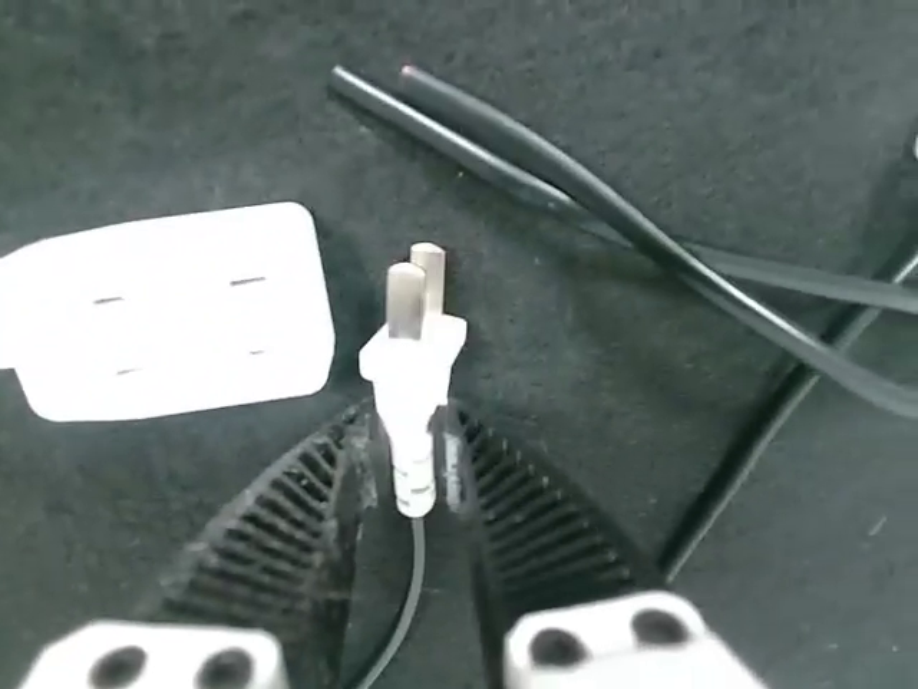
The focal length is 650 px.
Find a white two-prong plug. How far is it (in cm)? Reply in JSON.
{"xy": [412, 375], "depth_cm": 11.3}
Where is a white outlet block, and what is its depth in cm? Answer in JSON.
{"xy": [167, 310], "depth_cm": 10.2}
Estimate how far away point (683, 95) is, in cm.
11.5
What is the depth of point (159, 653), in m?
0.072
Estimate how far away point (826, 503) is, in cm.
15.4
